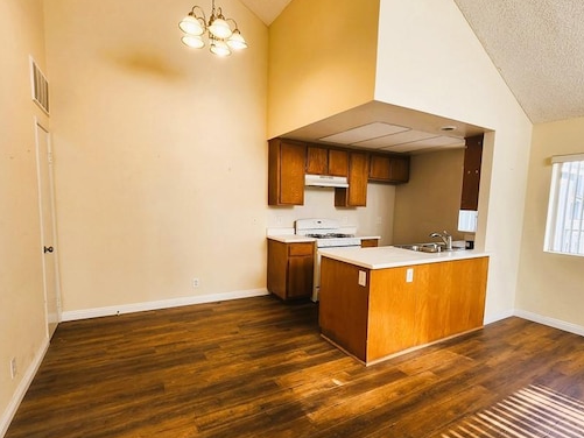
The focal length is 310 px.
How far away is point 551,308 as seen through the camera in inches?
139

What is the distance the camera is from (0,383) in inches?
75.5

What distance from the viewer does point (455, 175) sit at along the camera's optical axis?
16.4 ft

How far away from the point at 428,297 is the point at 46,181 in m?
3.94

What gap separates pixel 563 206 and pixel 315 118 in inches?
122

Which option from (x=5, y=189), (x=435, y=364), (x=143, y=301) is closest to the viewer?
(x=5, y=189)

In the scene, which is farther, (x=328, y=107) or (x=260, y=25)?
(x=260, y=25)

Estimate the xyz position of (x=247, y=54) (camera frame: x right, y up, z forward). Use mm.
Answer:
(-579, 2227, 4395)

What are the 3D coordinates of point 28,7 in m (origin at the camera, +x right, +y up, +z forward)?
(-2.24, 1.80, 2.91)

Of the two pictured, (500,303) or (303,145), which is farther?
(303,145)

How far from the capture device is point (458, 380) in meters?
2.41

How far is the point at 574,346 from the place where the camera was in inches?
118

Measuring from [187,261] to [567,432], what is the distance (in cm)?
401

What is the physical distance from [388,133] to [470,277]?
1997 mm

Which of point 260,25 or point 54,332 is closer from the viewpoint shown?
point 54,332

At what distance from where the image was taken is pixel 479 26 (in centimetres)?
294

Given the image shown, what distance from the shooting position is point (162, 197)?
399 centimetres

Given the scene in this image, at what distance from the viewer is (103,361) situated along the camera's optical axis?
9.01 ft

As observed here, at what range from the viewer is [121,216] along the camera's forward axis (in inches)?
149

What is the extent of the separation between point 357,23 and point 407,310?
8.49 feet

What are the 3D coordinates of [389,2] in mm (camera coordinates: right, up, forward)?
(784, 1694, 2496)

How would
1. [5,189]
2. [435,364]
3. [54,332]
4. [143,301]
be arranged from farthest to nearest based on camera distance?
[143,301] → [54,332] → [435,364] → [5,189]

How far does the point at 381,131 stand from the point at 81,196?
354 cm
